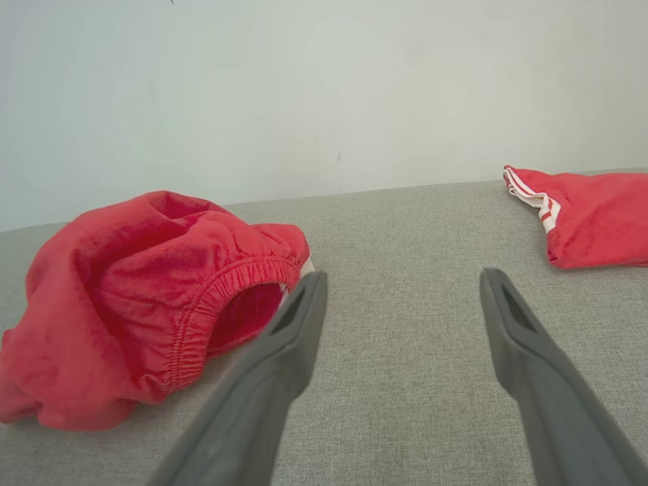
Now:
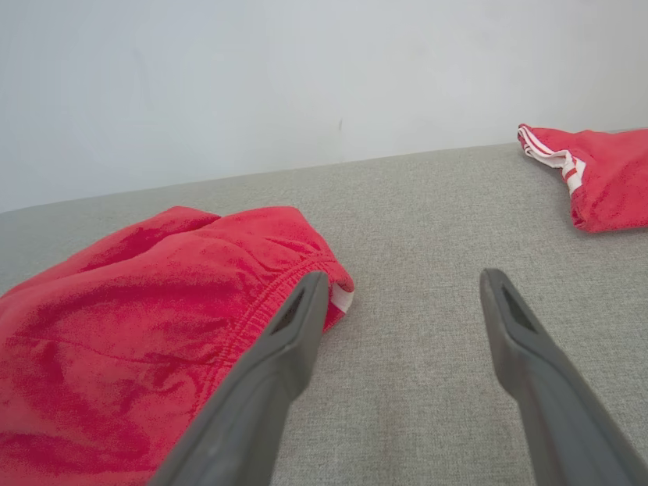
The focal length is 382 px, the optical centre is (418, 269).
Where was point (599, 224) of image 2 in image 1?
[571, 262]
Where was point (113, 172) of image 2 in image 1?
[119, 193]
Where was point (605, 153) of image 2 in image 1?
[579, 196]
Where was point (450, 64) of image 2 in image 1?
[443, 105]
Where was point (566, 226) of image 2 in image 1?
[543, 262]
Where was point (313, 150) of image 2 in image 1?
[313, 179]
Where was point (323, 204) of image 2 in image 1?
[323, 234]
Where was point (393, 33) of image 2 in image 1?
[392, 76]
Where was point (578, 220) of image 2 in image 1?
[552, 258]
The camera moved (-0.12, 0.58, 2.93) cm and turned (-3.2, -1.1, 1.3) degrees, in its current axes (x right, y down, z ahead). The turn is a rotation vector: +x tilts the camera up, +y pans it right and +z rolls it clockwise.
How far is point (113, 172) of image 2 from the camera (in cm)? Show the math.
Match in image 1: (119, 193)
Lens distortion: too large to triangulate
Estimated depth ≈ 64.6 cm
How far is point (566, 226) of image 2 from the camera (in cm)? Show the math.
Match in image 1: (543, 262)
Lens distortion: small
With the camera's turn undone = (543, 262) rotated by (3.2, 1.1, -1.3) degrees = (551, 238)
Shift in x = 551 - 566 = -15 px
Pixels from centre = 551 - 418 = 133 px
Depth = (focal length * move right - pixels from centre * move ahead) / shift = (382 * (-0.12) - 133 * 2.93) / (-15) = (-45.84 - 389.69) / (-15) = -435.53 / (-15) = 29.0 cm
